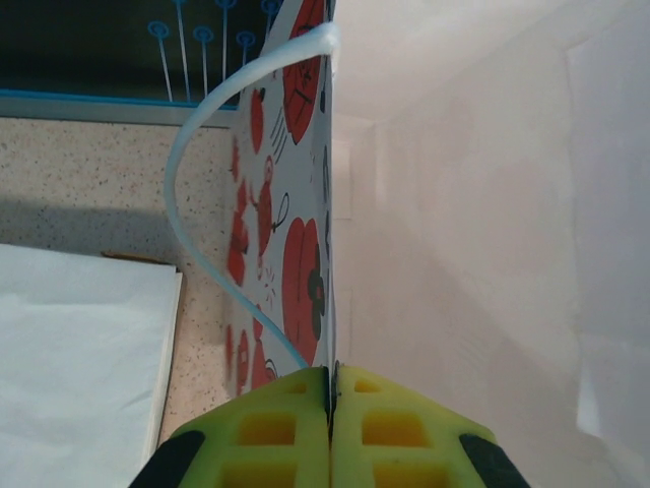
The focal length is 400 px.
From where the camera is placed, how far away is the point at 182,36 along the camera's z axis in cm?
34.4

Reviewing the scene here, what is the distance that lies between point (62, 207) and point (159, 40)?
17.5cm

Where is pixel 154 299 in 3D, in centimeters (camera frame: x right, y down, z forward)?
(-12.9, 4.2, 29.8)

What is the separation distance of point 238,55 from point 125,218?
186mm

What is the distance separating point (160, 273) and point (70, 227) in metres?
0.122

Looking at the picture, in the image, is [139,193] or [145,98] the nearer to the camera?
[139,193]

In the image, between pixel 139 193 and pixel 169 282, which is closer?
pixel 169 282

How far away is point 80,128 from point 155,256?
14.9 centimetres

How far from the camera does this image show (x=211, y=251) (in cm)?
38.0

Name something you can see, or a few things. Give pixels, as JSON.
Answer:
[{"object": "paper bag", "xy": [295, 284]}]

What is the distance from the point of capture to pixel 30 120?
0.372m

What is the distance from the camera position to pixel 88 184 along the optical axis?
1.211 feet

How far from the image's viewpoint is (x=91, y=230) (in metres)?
0.359

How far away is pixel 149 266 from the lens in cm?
30.3

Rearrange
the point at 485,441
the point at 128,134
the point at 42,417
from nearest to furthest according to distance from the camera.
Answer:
the point at 485,441 < the point at 42,417 < the point at 128,134

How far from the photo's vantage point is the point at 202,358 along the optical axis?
1.156ft

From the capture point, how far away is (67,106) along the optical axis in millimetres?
391

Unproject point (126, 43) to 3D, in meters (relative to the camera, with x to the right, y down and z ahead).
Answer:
(-0.176, -0.178, 0.347)
